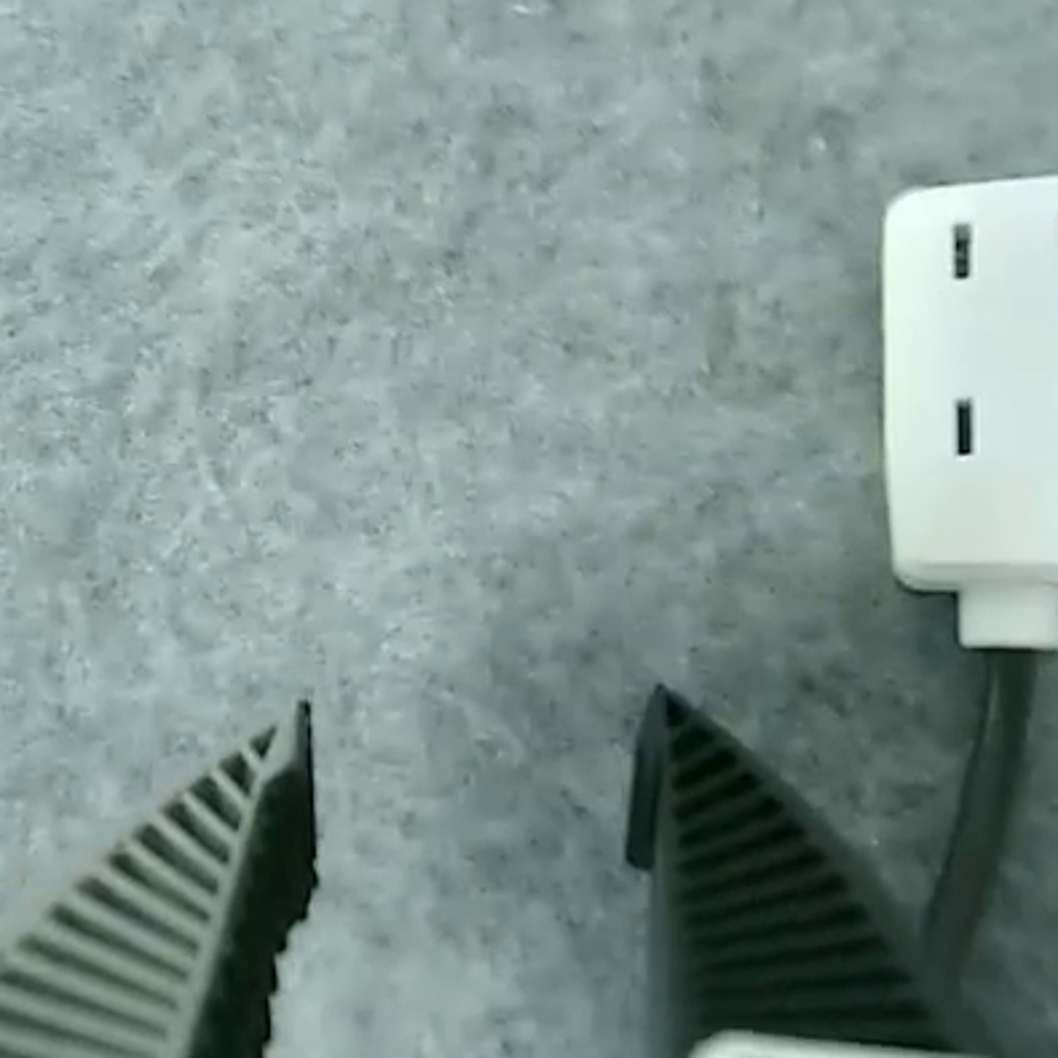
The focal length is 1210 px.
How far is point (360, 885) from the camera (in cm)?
16.6
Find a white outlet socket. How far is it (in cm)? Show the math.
Location: (1016, 381)
Edges: (1018, 179), (1026, 645)
Apparent size = √((1026 - 1018)² + (645 - 179)²) = 466 px
Real size ≈ 5.6 cm
Depth = focal length × real size / apparent size = 1210 × 5.6 / 466 = 14.5 cm
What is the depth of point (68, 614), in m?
0.192
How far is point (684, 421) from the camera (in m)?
0.175
